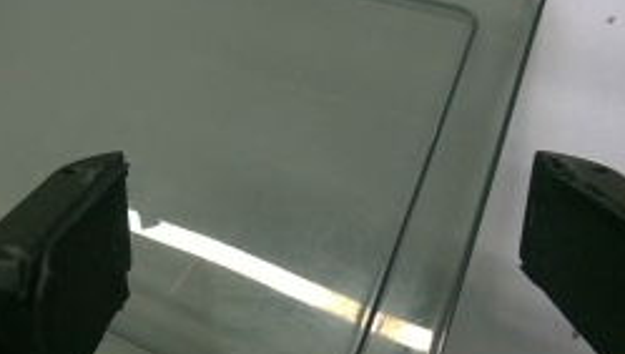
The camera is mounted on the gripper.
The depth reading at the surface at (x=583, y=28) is 0.142 m.
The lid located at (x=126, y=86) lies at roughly 0.154 m from the camera.
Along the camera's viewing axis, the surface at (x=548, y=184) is 0.094 m out.
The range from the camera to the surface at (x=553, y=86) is 0.138 m.
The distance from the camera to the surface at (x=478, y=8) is 0.147 m.
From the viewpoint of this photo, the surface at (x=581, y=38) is 0.141 m away.
